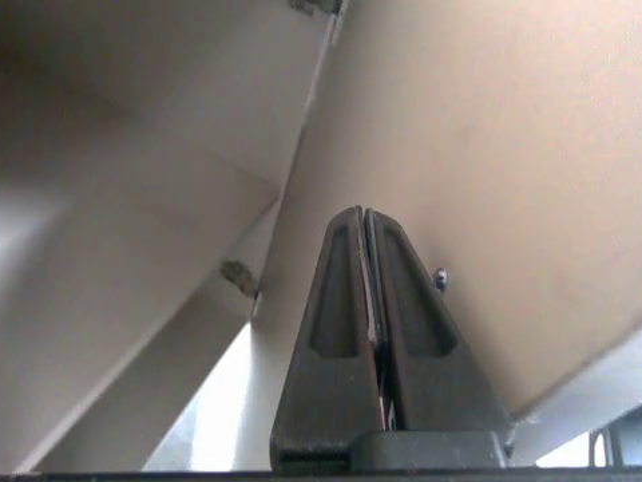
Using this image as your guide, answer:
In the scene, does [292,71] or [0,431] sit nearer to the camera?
[0,431]

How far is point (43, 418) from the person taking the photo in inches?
10.77

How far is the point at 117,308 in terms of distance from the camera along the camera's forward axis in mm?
345

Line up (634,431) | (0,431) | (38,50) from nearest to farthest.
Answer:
(0,431)
(634,431)
(38,50)

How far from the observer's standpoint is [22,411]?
27.3 centimetres

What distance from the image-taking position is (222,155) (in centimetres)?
52.2

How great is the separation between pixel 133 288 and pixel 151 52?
0.27 meters

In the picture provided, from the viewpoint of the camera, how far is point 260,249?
58.3 cm

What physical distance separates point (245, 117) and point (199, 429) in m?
0.51

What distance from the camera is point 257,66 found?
1.481 ft

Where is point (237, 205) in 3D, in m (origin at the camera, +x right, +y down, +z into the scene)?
(-0.090, -0.038, 0.474)

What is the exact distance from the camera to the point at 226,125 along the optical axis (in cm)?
49.9

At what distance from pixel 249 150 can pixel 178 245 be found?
15.4cm

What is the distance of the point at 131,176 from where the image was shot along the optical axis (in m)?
0.45

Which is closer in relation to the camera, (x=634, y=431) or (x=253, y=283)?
(x=634, y=431)

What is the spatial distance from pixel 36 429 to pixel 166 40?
1.260ft

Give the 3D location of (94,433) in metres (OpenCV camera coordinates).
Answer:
(-0.262, 0.222, 0.503)

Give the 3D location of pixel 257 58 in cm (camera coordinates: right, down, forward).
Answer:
(-6.5, -18.6, 44.7)

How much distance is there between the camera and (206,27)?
447 millimetres

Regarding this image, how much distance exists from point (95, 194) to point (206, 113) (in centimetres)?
15.3

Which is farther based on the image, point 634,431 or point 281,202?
point 281,202

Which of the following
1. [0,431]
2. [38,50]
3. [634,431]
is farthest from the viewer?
[38,50]

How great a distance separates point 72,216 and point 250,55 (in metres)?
0.23
